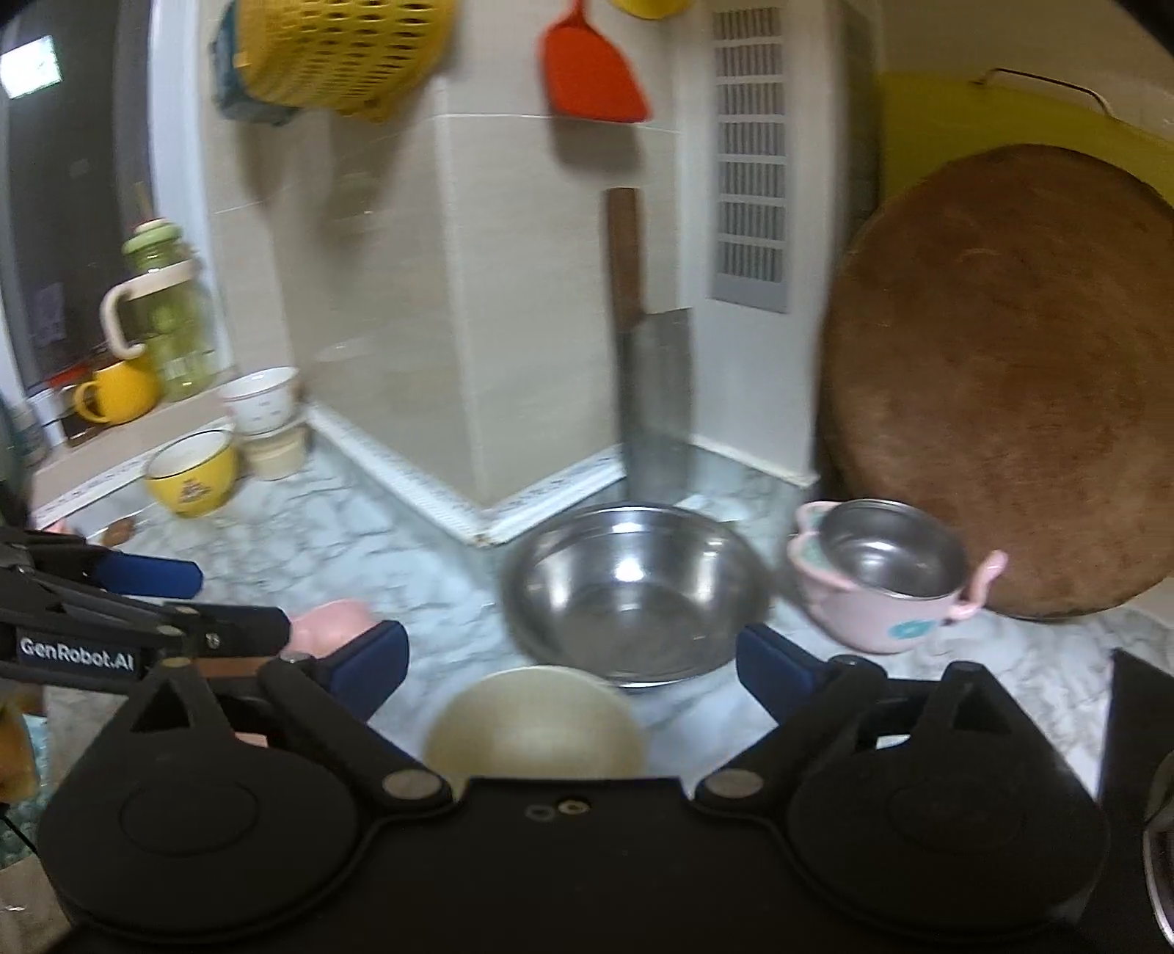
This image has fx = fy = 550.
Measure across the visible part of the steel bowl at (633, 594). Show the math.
Actual span: about 18.7 cm
Edge pixels: (501, 596), (770, 596)
Apparent span = 770 - 501 = 269 px
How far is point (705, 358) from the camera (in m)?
0.512
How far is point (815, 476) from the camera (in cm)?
48.8
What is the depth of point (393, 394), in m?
0.471
